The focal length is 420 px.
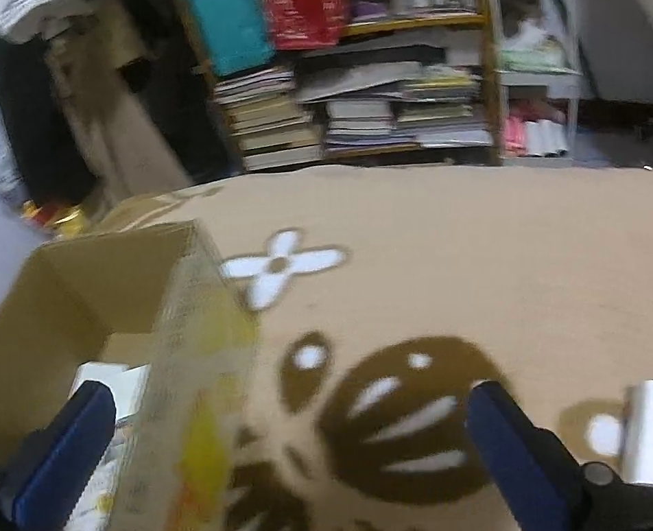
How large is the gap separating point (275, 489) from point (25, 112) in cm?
98.5

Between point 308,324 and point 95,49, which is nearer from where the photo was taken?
point 308,324

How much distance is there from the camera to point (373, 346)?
0.902ft

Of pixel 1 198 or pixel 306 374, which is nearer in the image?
pixel 306 374

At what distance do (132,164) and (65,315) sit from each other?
853 mm

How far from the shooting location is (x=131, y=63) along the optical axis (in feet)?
2.951

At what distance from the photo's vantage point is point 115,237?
236 mm

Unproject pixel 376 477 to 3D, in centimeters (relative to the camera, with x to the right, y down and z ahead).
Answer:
(3.0, 11.8, 21.4)

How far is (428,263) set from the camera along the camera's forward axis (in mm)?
318

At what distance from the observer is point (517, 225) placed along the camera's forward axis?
1.070 feet

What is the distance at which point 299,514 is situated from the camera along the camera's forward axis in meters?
0.207

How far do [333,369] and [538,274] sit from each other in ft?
0.542

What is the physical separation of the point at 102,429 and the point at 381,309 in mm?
224

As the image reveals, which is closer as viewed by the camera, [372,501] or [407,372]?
[372,501]

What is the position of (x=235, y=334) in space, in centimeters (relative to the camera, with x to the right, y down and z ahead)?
(-5.6, 4.3, 25.6)

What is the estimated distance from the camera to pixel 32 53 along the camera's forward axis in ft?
2.285

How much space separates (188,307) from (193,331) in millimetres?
13

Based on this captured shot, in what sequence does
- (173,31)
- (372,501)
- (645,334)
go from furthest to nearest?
(173,31), (645,334), (372,501)

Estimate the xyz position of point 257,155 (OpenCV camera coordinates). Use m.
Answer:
(-0.180, -0.293, 1.090)

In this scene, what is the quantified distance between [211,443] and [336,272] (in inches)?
6.55

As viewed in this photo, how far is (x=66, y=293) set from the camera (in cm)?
27.4

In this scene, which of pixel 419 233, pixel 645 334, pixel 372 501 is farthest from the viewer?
pixel 419 233

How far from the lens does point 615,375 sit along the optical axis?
0.217 metres
